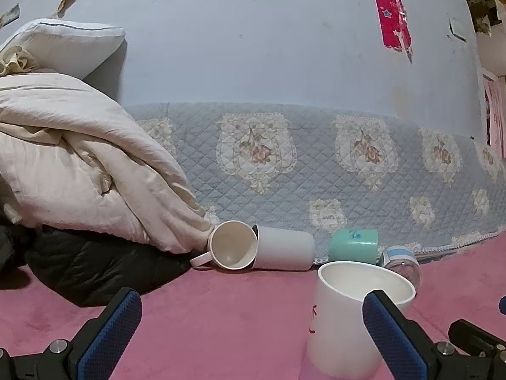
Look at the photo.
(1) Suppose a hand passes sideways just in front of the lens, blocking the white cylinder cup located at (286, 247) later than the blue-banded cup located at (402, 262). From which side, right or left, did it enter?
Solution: right
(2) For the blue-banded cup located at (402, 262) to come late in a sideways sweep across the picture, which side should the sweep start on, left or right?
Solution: left
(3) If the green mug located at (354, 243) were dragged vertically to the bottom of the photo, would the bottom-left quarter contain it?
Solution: no
